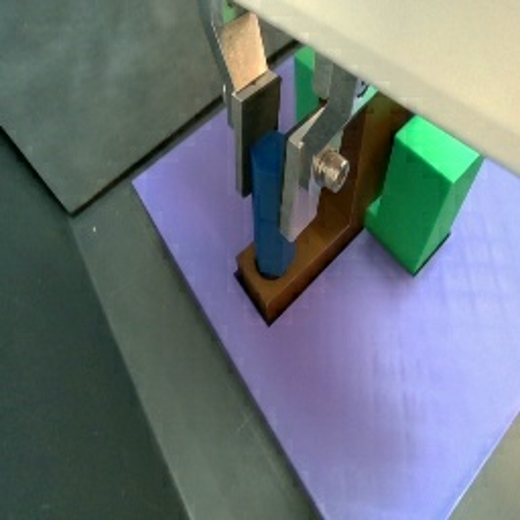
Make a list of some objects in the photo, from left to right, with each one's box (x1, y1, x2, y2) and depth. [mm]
- purple board: [134, 114, 520, 520], 153 mm
- brown block: [238, 93, 412, 325], 138 mm
- green block: [295, 47, 319, 122], 183 mm
- green block: [366, 116, 483, 274], 135 mm

